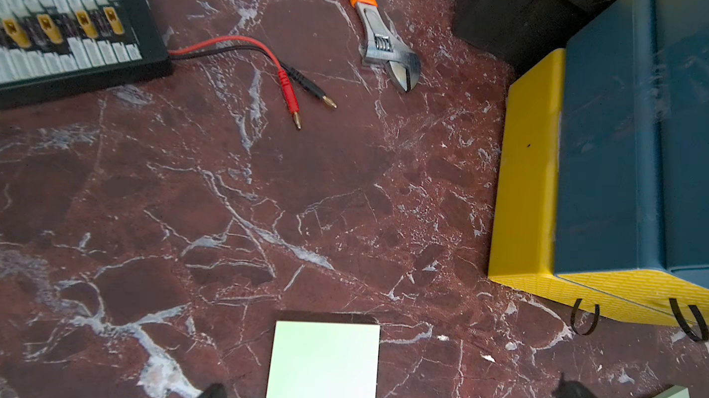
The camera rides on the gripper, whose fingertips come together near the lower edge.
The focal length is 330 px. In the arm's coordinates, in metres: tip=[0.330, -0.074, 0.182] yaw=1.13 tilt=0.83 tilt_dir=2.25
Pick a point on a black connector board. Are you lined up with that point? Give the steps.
Black connector board: pixel (17, 41)
Where the gripper would land, going straight down: (294, 340)
Offset right in the image ~ -0.174 m
Offset up in the image ~ 0.168 m
Image right, in the arm's axes = (cos(yaw), sin(yaw)) = (cos(1.13), sin(1.13)) = (0.427, 0.904)
Image up, in the arm's axes = (-sin(yaw), cos(yaw)) = (-0.904, 0.427)
Move = offset right * image right + offset up * image up = -0.174 * (0.427, 0.904) + 0.168 * (-0.904, 0.427) = (-0.226, -0.086) m
Target = tip + move = (0.330, -0.074) + (-0.226, -0.086) = (0.104, -0.160) m
Length of the move = sqrt((-0.226)**2 + (-0.086)**2) = 0.242 m
Lined up (within 0.02 m)? 0.242 >= 0.02, so no
